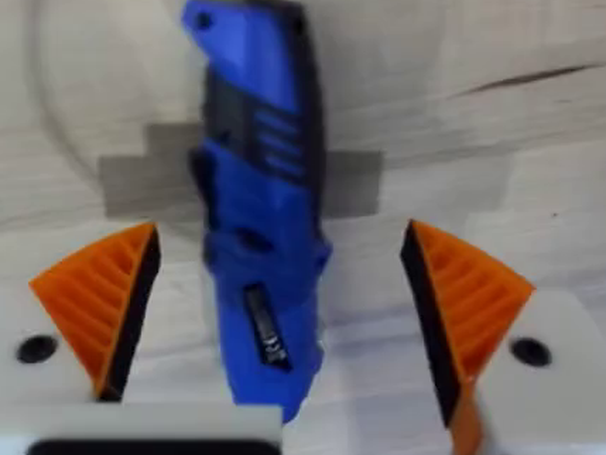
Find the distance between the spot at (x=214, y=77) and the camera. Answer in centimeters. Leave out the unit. 18.1
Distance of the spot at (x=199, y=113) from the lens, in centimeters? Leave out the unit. 21.8
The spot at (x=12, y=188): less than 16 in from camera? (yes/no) yes
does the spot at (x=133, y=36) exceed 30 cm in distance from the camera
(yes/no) no
